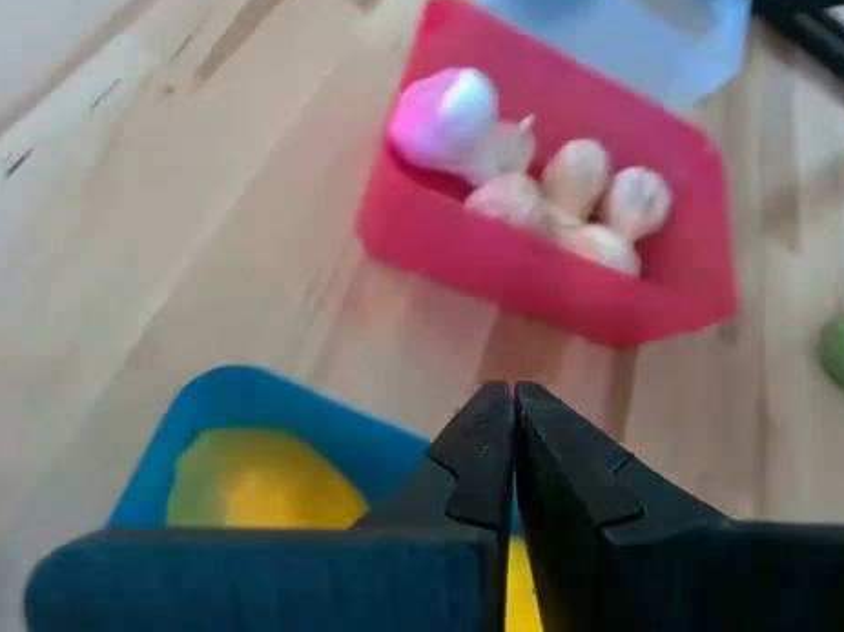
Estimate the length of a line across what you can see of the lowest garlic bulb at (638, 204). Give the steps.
True size ~ 3.8 cm
Opposite edges: (609, 188), (666, 220)
Size in pixels = sqrt((666 - 609)**2 + (220 - 188)**2) = 65 px
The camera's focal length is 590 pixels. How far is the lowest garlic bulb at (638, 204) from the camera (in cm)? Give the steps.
Depth = focal length * true size / size in pixels = 590 * 3.8 / 65 = 34.5 cm
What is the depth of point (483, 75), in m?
0.298
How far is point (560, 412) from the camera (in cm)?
8.9
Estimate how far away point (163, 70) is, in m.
0.278
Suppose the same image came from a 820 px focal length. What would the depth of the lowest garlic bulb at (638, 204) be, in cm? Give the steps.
Depth = focal length * true size / size in pixels = 820 * 3.8 / 65 = 47.9 cm
